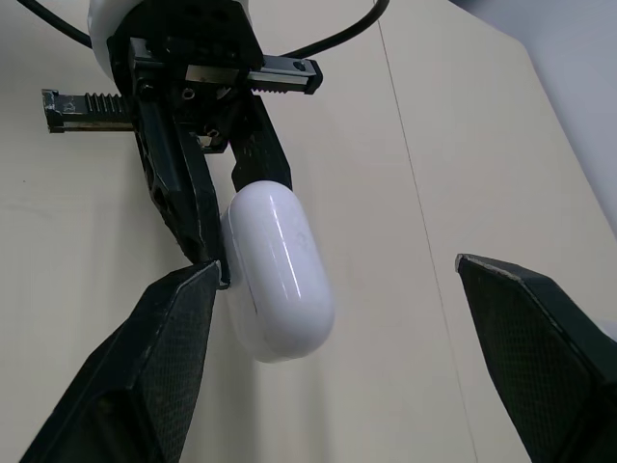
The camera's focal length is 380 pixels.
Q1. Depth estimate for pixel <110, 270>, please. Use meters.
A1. I'd say 0.213 meters.

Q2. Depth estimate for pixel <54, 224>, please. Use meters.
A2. I'd say 0.209 meters.

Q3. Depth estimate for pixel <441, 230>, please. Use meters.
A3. I'd say 0.383 meters.

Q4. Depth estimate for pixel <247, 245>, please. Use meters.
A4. I'd say 0.109 meters.

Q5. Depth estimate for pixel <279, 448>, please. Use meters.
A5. I'd say 0.217 meters.

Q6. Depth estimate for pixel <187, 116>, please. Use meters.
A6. I'd say 0.146 meters.

